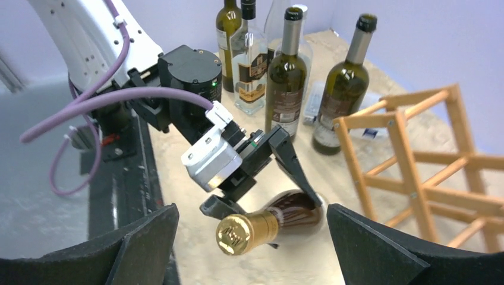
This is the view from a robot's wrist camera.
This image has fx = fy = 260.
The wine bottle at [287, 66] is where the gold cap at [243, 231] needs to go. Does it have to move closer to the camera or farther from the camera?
Farther
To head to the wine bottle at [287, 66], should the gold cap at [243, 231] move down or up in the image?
Up
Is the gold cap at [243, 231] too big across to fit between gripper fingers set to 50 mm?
No
